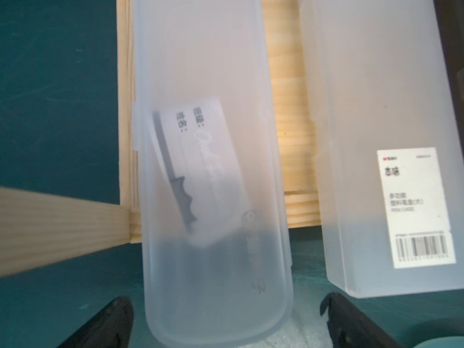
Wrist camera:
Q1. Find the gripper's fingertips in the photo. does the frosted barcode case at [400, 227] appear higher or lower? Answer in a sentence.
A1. In the photo, the frosted barcode case at [400, 227] appears higher than the gripper's fingertips.

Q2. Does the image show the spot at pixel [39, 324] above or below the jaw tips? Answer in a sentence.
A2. The spot at pixel [39, 324] appears below the jaw tips in the image.

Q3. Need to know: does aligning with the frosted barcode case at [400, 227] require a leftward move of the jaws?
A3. no

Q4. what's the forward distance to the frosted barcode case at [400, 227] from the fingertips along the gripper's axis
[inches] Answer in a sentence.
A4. Ignoring sideways offset, the frosted barcode case at [400, 227] is ahead of the fingertips along the approach axis by 0.6 inches.

